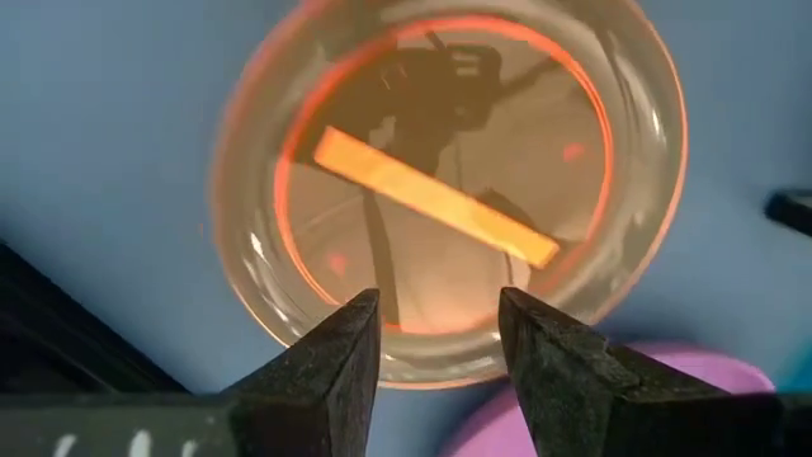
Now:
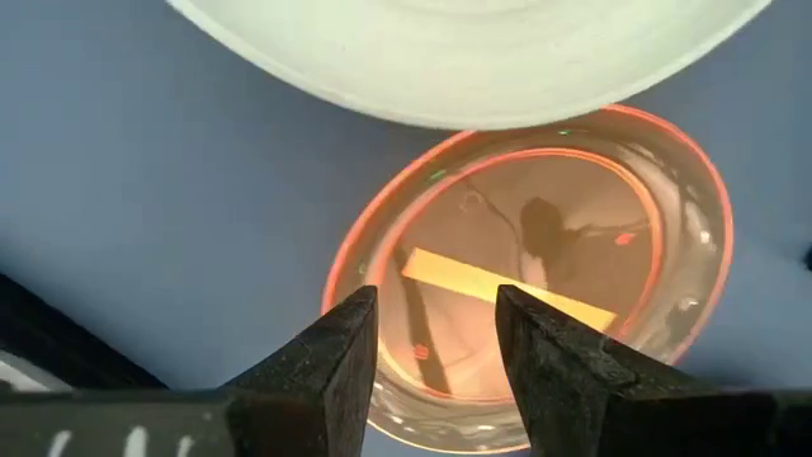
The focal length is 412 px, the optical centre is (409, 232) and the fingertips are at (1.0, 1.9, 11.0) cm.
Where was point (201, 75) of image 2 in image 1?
out of view
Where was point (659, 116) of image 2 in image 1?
out of view
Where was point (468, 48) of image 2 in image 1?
out of view
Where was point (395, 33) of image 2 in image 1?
out of view
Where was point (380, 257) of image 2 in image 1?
[286, 135]
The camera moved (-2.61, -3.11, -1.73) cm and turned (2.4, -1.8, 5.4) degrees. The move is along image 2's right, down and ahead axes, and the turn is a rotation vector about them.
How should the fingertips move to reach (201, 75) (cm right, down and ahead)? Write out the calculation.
Same point in image 1: out of view, so can't triangulate
Depth by eye: about 11.1 cm
Right of the camera = (x - centre x) * depth / focal length = (201 - 409) * 11.1 / 412 = -5.6 cm
Down from the camera = (y - centre y) * depth / focal length = (75 - 232) * 11.1 / 412 = -4.2 cm
From the fingertips = (right, down, depth) - fingertips = (-5.6, -4.2, 11.1) - (1.0, 1.9, 11.0) = (-6.6, -6.1, 0.1) cm
Is that point where the fingertips would close? no
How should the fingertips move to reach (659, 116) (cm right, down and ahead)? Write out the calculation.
Same point in image 1: out of view, so can't triangulate
Depth by eye: about 13.9 cm
Right of the camera = (x - centre x) * depth / focal length = (659 - 409) * 13.9 / 412 = 8.4 cm
Down from the camera = (y - centre y) * depth / focal length = (116 - 232) * 13.9 / 412 = -3.9 cm
From the fingertips = (right, down, depth) - fingertips = (8.4, -3.9, 13.9) - (1.0, 1.9, 11.0) = (7.4, -5.8, 2.9) cm
Is that point where the fingertips would close? no
